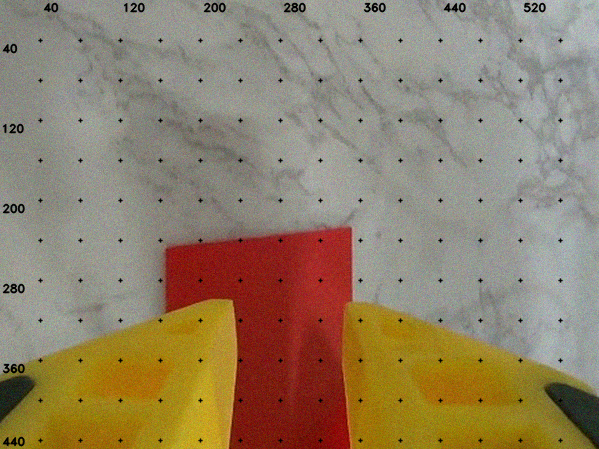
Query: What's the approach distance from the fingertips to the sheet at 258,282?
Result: approximately 91 mm
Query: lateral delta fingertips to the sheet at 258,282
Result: 13 mm to the left
